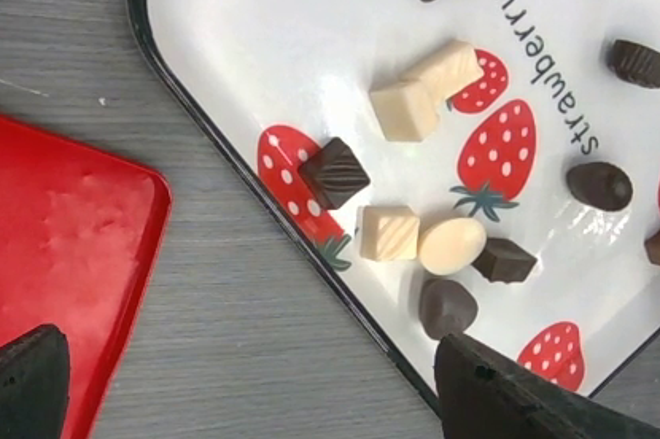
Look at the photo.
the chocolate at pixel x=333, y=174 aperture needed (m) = 0.026
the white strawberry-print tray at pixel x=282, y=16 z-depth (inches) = 12.3
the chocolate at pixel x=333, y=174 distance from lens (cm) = 32.8
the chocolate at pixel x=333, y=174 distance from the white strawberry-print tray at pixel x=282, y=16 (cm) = 7.6
